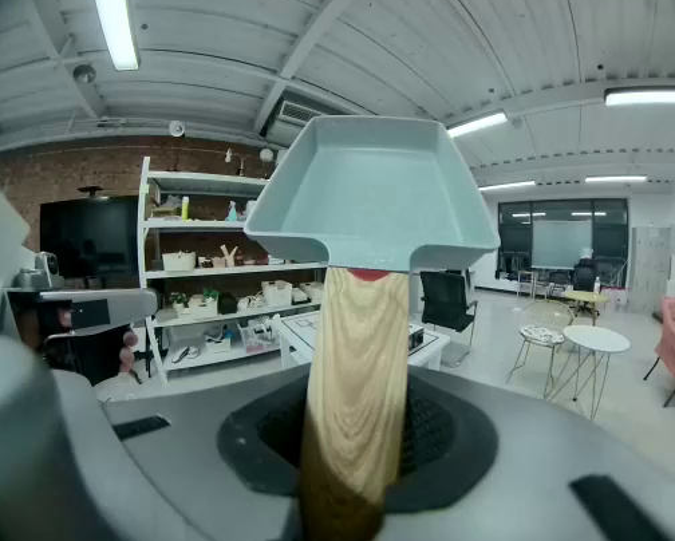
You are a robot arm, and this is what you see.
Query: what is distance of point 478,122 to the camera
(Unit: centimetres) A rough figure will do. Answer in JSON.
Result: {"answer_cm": 148}
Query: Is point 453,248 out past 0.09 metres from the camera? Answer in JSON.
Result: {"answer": true}
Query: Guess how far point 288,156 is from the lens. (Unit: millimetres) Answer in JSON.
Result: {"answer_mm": 159}
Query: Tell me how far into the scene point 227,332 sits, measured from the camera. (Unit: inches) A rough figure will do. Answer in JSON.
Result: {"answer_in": 76}
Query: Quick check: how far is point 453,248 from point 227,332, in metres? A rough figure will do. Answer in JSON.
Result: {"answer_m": 2.27}
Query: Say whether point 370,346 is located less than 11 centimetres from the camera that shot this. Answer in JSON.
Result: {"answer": true}
